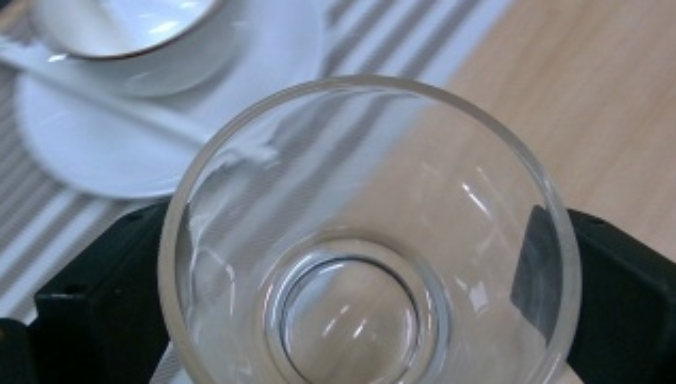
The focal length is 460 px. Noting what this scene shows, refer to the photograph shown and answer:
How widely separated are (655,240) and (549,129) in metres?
0.075

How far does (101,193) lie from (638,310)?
0.262 m

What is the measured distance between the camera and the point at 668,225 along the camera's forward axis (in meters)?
0.230

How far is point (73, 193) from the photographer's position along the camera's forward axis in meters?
0.275

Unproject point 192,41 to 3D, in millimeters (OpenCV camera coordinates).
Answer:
(-74, -76, 235)

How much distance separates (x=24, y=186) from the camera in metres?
0.281

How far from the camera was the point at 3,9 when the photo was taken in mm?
352

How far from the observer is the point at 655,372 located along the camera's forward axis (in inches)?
2.79

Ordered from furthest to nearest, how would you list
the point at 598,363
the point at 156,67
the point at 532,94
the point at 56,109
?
the point at 56,109 → the point at 532,94 → the point at 156,67 → the point at 598,363

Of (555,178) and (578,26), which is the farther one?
(578,26)

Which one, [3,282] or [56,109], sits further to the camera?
[56,109]

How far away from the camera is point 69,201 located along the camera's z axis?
273 mm

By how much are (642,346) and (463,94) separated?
218 mm

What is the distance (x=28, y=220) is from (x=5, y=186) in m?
0.034

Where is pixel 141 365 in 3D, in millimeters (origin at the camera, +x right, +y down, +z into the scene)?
(-35, 31, 79)

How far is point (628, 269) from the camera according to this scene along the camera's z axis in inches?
2.98

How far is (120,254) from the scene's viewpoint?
75 mm

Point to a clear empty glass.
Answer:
[363,312]
